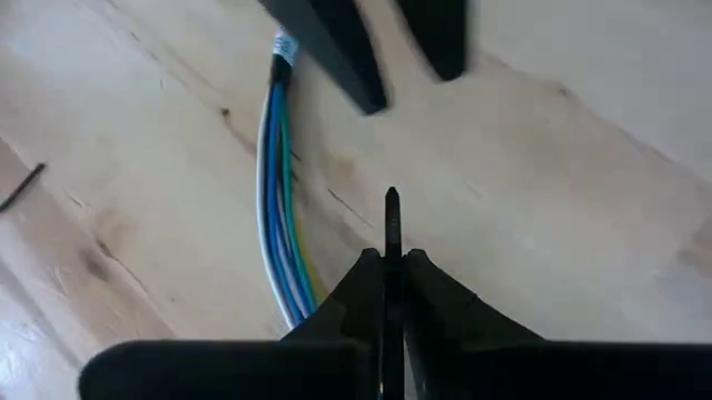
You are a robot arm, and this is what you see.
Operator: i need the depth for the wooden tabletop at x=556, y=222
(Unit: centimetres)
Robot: Approx. 13.0 centimeters.
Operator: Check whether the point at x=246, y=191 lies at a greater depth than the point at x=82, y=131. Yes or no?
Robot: No.
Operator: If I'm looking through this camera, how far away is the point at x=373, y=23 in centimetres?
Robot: Approx. 15.6 centimeters.
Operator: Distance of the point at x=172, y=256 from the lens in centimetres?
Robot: Approx. 16.5 centimeters.
